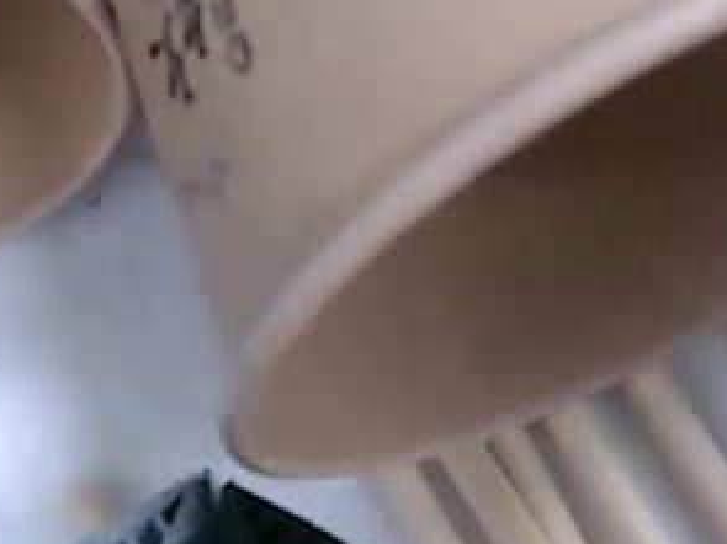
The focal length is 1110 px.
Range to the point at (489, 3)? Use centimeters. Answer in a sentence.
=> From where the picture was taken, the point at (489, 3) is about 7.3 centimeters away.
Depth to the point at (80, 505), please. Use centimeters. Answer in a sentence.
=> The point at (80, 505) is at a depth of 13.9 centimeters.
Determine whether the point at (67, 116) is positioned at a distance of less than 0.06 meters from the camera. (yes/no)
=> no
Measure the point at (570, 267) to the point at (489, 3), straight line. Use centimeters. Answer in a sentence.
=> The point at (489, 3) lies at a distance from the point at (570, 267) of about 6.4 centimeters.
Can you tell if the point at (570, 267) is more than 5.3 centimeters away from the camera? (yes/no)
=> yes
